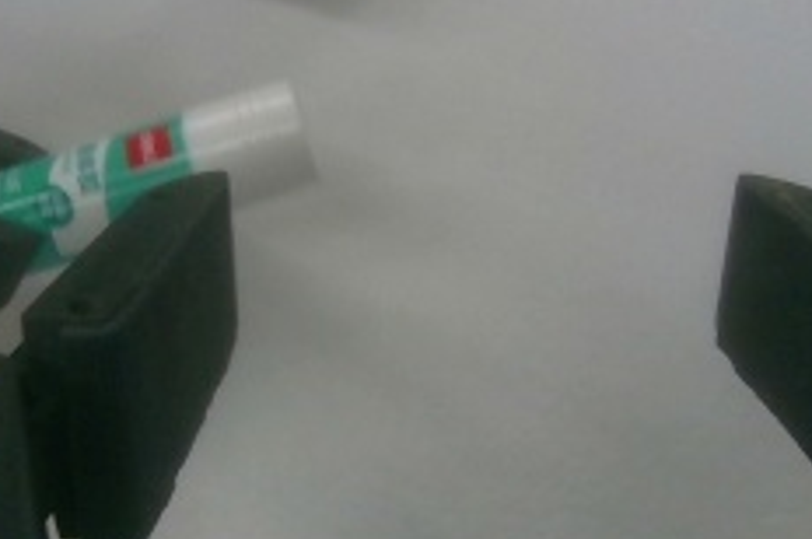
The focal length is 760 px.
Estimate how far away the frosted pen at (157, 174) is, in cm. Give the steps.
Physical size ≈ 6.6 cm
Endpoints: (14, 222), (303, 127)
Size in pixels = √((303 - 14)² + (222 - 127)²) = 304 px
Depth = focal length · physical size / size in pixels = 760 · 6.6 / 304 = 16.5 cm
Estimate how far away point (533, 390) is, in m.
0.183
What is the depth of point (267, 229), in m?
0.226
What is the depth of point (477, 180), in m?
0.233
